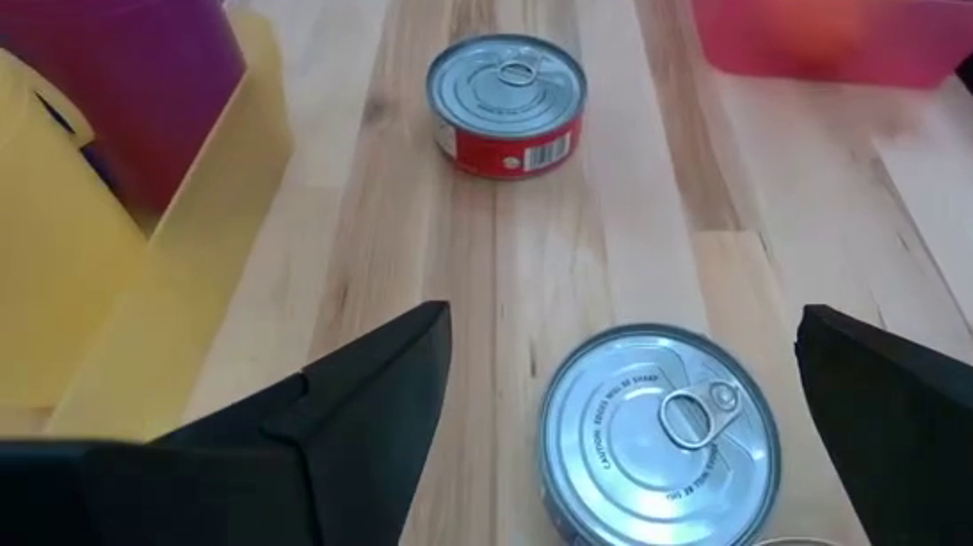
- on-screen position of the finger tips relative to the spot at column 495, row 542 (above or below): above
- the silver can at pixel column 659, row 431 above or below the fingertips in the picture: below
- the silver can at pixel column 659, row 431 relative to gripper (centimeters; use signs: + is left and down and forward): [-2.1, +8.2, +6.8]
